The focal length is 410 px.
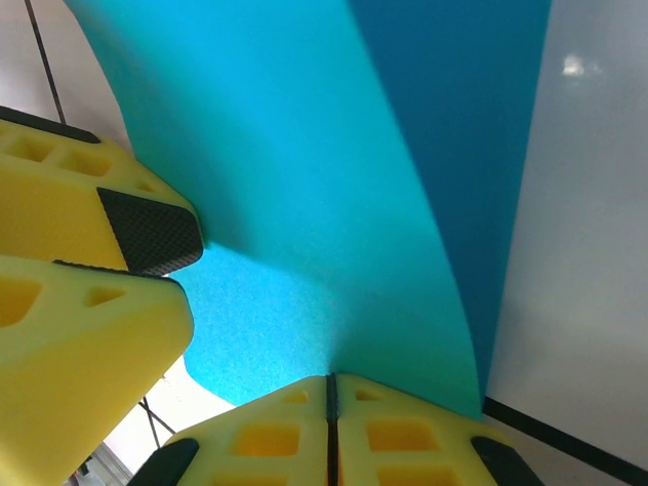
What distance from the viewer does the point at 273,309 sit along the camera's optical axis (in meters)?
0.094

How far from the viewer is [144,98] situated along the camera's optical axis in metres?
0.092

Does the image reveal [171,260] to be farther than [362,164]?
Yes

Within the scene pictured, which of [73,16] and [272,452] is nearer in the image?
[272,452]

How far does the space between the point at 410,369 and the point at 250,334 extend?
0.046 metres

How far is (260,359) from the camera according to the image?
10.6 centimetres

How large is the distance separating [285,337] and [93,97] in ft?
0.284

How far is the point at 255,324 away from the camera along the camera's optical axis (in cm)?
10.1

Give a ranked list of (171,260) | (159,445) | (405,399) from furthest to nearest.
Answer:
(159,445), (171,260), (405,399)

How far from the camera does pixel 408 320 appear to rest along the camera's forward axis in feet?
0.229

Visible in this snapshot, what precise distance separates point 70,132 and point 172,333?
6.2 centimetres

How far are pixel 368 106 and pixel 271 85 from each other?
0.062ft

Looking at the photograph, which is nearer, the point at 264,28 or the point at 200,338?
the point at 264,28

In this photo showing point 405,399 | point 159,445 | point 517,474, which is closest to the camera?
point 517,474

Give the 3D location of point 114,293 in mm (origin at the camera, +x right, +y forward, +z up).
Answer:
(-36, 70, -9)

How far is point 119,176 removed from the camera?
0.310 feet

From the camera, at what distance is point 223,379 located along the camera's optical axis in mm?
126

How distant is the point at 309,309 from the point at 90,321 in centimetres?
4.0

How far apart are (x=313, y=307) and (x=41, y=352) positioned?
0.047 meters

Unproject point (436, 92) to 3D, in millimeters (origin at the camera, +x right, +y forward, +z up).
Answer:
(15, 52, 19)

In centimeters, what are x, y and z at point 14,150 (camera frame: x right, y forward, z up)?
(-6.9, 9.0, 2.1)

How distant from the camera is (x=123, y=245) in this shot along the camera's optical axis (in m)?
0.095

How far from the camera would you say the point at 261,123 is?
0.073m
